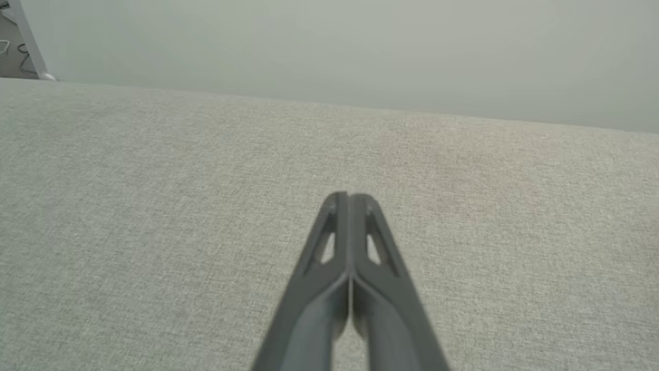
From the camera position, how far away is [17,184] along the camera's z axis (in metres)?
0.350

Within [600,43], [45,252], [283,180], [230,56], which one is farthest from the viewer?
[230,56]

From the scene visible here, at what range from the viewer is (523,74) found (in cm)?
60.8

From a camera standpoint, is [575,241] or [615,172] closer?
[575,241]

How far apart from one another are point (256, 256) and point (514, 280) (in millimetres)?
159

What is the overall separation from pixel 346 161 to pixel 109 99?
287mm

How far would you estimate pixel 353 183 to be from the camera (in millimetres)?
349

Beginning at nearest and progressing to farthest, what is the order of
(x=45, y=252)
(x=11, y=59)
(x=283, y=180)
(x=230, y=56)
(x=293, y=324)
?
(x=293, y=324) < (x=45, y=252) < (x=283, y=180) < (x=230, y=56) < (x=11, y=59)

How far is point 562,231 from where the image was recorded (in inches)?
12.03

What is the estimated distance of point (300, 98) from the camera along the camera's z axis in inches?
28.50

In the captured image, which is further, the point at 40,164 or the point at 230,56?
the point at 230,56

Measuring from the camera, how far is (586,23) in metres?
0.548

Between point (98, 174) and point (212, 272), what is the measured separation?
154 mm

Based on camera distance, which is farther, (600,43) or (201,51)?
(201,51)

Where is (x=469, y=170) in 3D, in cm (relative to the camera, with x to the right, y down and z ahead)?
(11.4, -1.2, 36.5)

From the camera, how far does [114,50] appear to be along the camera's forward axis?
76.7 cm

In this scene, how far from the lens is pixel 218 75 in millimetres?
743

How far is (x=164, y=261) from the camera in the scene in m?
0.286

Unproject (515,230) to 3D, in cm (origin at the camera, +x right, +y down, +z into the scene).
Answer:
(12.7, 3.1, 30.6)

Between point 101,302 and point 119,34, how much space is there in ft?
2.037

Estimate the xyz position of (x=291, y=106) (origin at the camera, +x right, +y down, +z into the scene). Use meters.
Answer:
(-0.041, -0.085, 0.476)

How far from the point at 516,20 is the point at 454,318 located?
0.462 m

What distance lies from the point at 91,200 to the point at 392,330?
321 mm
